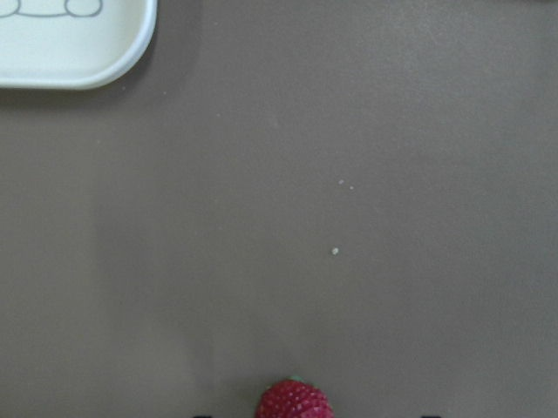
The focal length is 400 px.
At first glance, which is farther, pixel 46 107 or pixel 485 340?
pixel 46 107

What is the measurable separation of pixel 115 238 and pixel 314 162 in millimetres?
95

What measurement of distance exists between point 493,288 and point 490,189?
0.132 feet

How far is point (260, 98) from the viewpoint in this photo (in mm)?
175

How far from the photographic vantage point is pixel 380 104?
0.556 ft

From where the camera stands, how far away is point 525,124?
0.534 ft

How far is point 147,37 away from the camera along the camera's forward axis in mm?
174

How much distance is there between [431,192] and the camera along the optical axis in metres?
0.166

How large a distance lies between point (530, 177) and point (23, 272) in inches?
8.83

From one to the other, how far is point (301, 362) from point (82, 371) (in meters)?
0.099

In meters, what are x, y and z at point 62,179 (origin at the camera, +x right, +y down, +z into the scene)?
(-0.100, -0.013, 0.184)

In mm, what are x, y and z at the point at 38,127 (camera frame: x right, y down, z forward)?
(-112, -37, 186)

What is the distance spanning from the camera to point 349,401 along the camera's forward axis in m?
0.167

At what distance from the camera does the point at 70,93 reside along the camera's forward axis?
0.185m

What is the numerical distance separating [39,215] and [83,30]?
87 mm

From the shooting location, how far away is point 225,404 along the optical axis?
0.173m

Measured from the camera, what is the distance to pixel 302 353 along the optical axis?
0.558 feet

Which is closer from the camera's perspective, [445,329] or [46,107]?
[445,329]

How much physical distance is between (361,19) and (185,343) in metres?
0.159

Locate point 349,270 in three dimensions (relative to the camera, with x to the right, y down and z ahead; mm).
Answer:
(29, 26, 169)

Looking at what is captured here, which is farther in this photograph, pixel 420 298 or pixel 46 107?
pixel 46 107
